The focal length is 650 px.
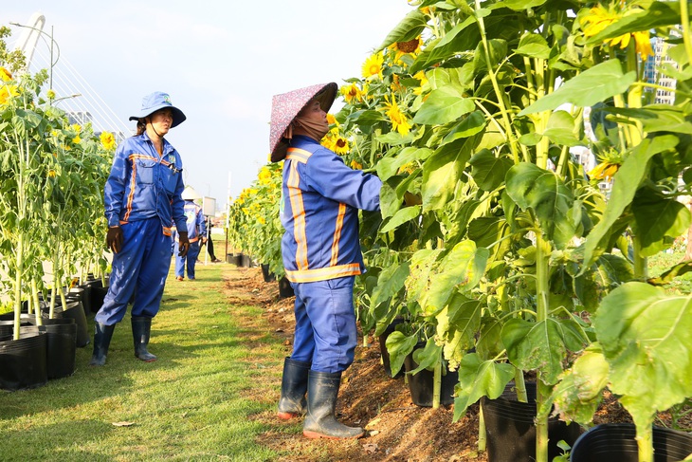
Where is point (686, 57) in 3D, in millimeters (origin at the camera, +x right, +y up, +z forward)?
(622, 317, 1188)

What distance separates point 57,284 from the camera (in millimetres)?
5531

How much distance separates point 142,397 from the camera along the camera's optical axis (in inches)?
160

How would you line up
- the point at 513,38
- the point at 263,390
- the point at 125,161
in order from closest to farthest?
1. the point at 513,38
2. the point at 263,390
3. the point at 125,161

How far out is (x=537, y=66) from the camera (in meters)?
1.77

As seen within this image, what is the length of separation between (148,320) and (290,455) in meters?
2.65

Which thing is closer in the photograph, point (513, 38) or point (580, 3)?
point (580, 3)

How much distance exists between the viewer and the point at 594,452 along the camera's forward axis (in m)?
1.70

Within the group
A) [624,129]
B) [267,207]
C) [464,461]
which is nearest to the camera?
[624,129]

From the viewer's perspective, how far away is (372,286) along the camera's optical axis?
310cm

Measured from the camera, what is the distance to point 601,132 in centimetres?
171

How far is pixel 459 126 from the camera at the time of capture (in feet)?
4.98

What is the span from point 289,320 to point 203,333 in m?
1.04

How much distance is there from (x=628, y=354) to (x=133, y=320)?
4851 mm

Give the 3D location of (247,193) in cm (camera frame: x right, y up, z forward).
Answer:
(-179, 69, 1188)

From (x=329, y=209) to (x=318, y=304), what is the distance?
1.52 feet

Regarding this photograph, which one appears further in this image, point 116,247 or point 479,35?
point 116,247

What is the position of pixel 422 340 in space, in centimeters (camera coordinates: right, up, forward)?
(43, -61, 363)

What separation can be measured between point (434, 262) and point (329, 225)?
1.18 metres

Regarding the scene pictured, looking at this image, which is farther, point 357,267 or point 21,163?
point 21,163

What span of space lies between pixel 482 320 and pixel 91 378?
3.48 metres

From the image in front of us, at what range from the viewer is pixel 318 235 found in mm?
3125

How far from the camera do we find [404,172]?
2.62m
